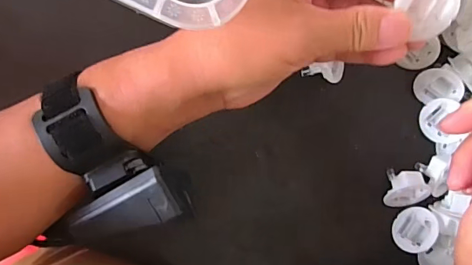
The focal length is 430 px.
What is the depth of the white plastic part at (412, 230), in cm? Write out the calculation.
Endpoints: (391, 229), (440, 229)
True span ≈ 3.6 cm
Apparent span = 440 - 391 = 49 px
Distance = focal length × true span / apparent span = 430 × 3.6 / 49 = 31.6 cm
